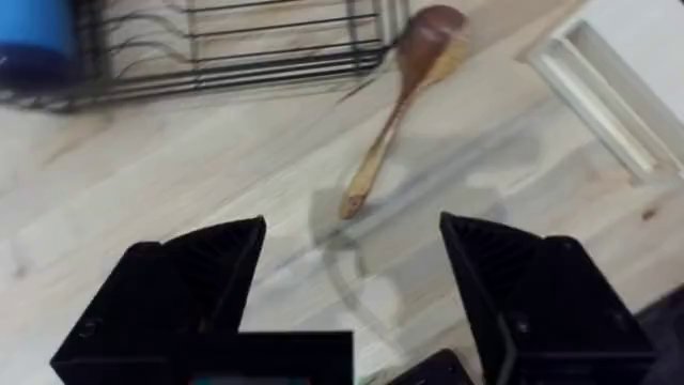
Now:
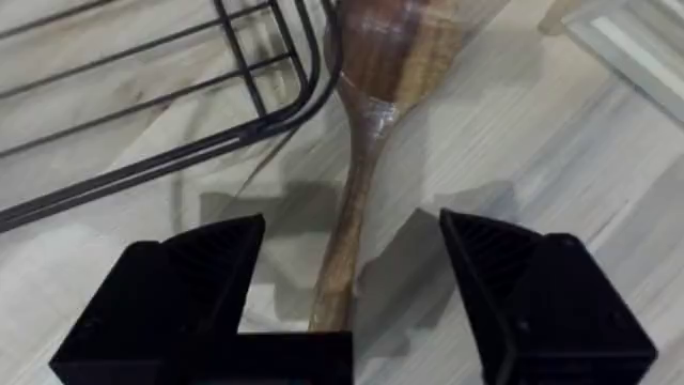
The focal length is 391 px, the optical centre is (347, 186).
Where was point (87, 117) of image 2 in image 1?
[272, 50]
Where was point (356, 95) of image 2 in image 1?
[407, 69]
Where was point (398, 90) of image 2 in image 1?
[429, 71]
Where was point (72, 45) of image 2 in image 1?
[276, 16]
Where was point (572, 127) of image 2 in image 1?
[523, 114]
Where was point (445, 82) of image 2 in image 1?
[456, 74]
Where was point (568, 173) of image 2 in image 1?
[515, 139]
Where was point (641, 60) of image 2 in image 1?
[565, 83]
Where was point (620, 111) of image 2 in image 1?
[553, 112]
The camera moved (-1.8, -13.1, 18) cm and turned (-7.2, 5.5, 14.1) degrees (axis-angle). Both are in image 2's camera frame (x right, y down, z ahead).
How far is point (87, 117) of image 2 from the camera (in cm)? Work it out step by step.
In image 1: (272, 50)
Lens distortion: small
Corrected for the turn = (272, 50) rotated by (7.2, -5.5, -14.1) degrees = (187, 17)
Disparity in x = 187 − 87 = 100 px
Pixels from centre = 187 − 347 = -160 px
Depth = (focal length × move right − pixels from centre × move ahead) / disparity = (391 × (-1.8) − (-160) × 18) / 100 = (-703.8 − (-2880)) / 100 = 2176.2 / 100 = 21.8 cm
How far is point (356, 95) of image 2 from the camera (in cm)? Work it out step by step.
In image 1: (407, 69)
Lens distortion: small
Corrected for the turn = (407, 69) rotated by (7.2, -5.5, -14.1) degrees = (334, 7)
Disparity in y = 7 − 95 = -88 px
Pixels from centre = 7 − 186 = -179 px
Depth = (focal length × move down − pixels from centre × move ahead) / disparity = (391 × (-13.1) − (-179) × 18) / (-88) = (-5122.1 − (-3222)) / (-88) = -1900.1 / (-88) = 21.6 cm
